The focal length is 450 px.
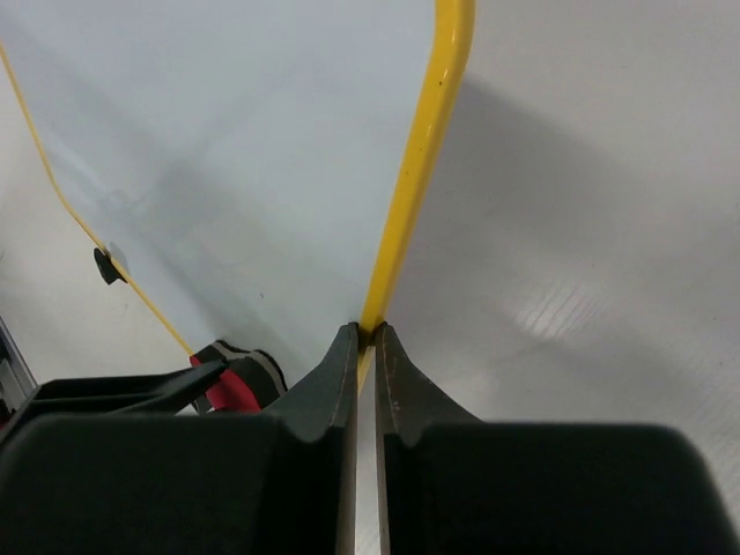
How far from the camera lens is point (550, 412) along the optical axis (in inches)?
8.87

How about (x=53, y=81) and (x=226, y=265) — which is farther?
(x=53, y=81)

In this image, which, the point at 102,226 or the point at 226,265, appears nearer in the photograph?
the point at 226,265

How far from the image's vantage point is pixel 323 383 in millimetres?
95

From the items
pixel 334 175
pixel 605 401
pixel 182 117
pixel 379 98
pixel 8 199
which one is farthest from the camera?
pixel 8 199

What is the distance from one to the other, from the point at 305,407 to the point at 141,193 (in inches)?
8.07

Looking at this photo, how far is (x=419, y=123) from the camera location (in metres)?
0.106

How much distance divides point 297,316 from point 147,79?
118mm

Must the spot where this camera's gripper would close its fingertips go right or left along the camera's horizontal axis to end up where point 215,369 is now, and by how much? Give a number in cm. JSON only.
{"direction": "left", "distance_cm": 7.2}

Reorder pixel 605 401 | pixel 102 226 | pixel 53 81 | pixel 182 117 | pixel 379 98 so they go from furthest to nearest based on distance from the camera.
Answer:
pixel 102 226, pixel 53 81, pixel 605 401, pixel 182 117, pixel 379 98

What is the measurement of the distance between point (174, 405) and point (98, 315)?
262mm

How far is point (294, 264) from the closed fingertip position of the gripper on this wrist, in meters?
0.041

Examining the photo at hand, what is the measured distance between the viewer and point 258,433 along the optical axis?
0.110 ft

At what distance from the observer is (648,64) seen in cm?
22.1

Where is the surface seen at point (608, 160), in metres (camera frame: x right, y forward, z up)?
(0.119, 0.225, 0.062)

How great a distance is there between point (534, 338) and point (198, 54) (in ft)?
0.644

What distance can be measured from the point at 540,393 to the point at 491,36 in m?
0.202

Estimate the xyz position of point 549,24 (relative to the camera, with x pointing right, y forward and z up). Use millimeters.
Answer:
(98, 245, 142)

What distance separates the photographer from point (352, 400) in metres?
0.088

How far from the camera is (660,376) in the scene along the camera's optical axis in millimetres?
205

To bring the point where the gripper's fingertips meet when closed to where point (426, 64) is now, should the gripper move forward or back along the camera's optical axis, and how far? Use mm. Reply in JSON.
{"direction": "back", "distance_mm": 49}

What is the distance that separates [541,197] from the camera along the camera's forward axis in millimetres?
238

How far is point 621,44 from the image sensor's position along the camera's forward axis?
0.746 ft

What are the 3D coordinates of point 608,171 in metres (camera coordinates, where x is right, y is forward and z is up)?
(0.119, 0.224, 0.056)

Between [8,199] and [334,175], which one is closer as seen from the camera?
[334,175]

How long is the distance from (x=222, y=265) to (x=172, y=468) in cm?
18.7

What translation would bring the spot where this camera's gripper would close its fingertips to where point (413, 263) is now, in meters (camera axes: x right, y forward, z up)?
(0.026, 0.119, 0.030)
